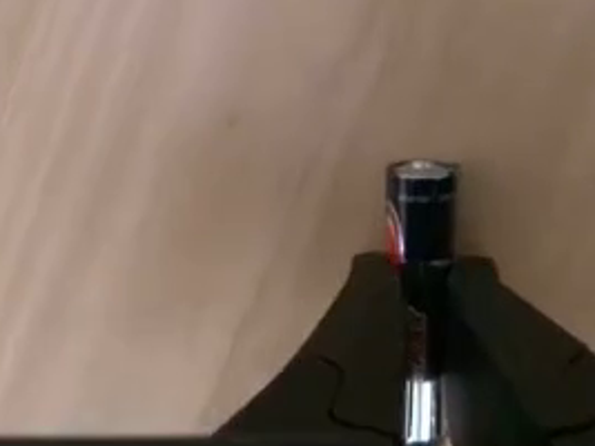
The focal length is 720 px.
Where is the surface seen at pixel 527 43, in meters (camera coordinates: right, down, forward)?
(0.030, -0.023, 0.091)

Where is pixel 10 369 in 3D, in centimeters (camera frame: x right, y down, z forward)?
(-4.5, 2.3, 12.0)

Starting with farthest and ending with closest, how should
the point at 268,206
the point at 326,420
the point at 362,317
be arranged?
the point at 268,206
the point at 362,317
the point at 326,420

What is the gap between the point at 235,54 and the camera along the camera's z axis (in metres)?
0.099

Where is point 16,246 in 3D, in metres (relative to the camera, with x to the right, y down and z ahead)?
(-0.042, 0.003, 0.113)

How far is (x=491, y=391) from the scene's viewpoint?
75mm

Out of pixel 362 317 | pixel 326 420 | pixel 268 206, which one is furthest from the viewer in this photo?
pixel 268 206

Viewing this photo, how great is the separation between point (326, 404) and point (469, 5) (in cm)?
5.5

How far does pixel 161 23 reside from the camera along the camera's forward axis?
99mm

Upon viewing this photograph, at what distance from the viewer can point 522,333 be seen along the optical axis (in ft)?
0.256

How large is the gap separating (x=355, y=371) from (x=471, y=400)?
20mm

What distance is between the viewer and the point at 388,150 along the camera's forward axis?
0.323 ft

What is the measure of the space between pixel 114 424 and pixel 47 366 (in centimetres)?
1.4

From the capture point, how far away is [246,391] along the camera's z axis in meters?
0.113

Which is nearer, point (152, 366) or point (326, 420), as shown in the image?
point (326, 420)

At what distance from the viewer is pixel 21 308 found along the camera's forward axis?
116 mm

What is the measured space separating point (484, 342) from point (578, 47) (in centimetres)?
4.1

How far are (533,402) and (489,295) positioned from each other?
2.7 cm

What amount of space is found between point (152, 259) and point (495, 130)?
2.09 inches

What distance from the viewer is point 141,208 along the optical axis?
4.25 inches

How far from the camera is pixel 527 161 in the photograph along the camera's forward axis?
95 mm

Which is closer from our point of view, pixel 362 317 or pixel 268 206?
pixel 362 317

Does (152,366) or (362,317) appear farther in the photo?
(152,366)
